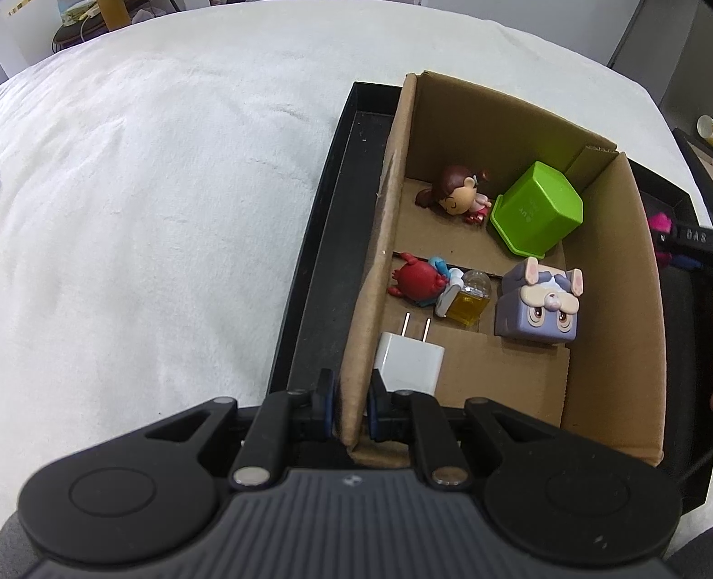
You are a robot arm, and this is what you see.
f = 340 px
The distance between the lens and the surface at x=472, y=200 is 8 inches.
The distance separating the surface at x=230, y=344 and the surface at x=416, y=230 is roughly 6 inches.
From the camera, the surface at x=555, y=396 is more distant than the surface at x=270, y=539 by 6 inches.
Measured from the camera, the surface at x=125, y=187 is 10 inches away.
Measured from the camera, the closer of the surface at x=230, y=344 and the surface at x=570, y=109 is the surface at x=230, y=344.
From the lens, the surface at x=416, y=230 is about 9 inches away.
